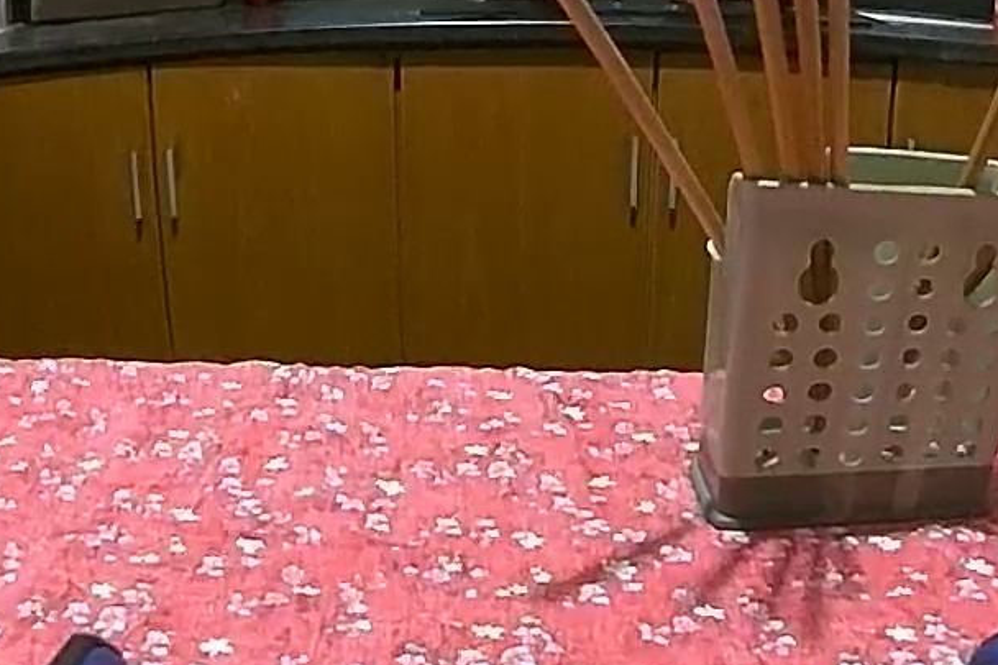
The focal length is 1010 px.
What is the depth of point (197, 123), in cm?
143.1
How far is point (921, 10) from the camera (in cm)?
196.1
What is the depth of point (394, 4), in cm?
168.9
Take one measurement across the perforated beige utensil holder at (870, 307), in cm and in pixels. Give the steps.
Physical span ~ 15.7 cm
Edge pixels: (859, 525), (892, 152)
Apparent span = sqrt((892 - 859)**2 + (525 - 152)**2) = 374 px
